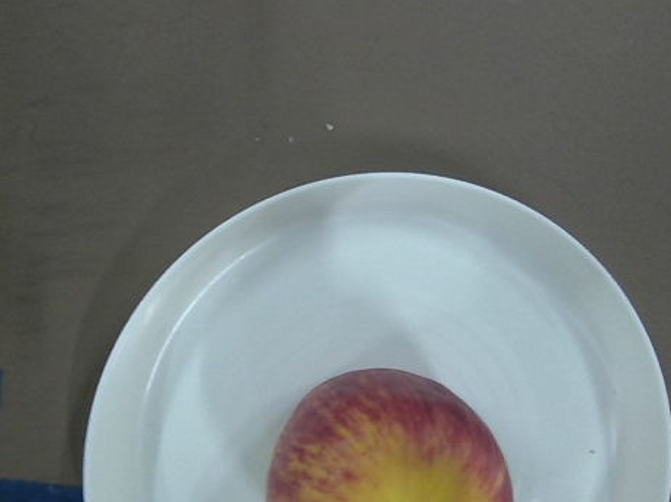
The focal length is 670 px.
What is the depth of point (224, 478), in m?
0.222
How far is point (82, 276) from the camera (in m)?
0.223
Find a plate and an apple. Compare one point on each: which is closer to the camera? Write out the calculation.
Plate: pixel (275, 321), depth ~ 22.2 cm
Apple: pixel (389, 488), depth ~ 16.8 cm
Compare the depths: 16.8 < 22.2
Answer: apple
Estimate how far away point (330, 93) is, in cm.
22.5
